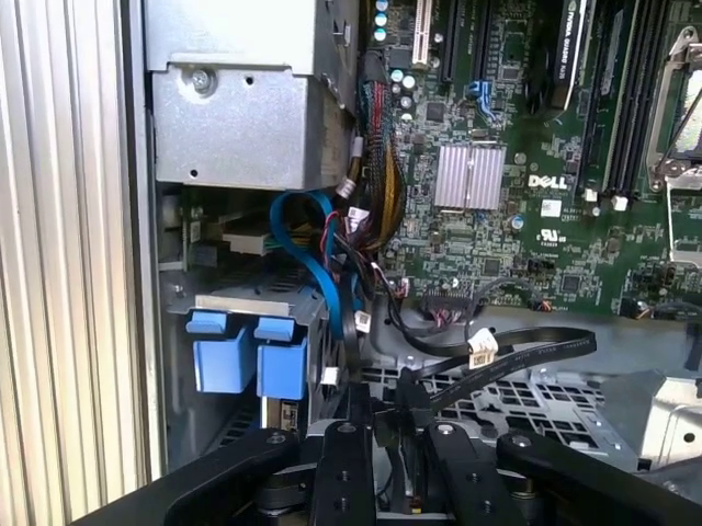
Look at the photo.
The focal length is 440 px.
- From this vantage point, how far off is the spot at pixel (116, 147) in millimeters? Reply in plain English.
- The estimated depth of the spot at pixel (116, 147) from the camera is 345 mm.
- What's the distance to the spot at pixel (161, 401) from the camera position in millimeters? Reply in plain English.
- From the viewpoint of this photo, the spot at pixel (161, 401) is 202 mm away.
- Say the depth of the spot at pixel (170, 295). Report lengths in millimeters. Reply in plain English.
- The distance from the camera to the spot at pixel (170, 295) is 205 mm.
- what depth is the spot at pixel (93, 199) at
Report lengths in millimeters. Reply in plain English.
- From the viewpoint of this photo, the spot at pixel (93, 199) is 356 mm away.
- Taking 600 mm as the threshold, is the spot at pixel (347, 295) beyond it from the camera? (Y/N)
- N
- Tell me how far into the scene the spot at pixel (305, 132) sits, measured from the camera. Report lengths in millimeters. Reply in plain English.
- The camera sees the spot at pixel (305, 132) at a depth of 168 mm.
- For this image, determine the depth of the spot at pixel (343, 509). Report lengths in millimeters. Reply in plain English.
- The distance from the camera to the spot at pixel (343, 509) comes out to 77 mm.
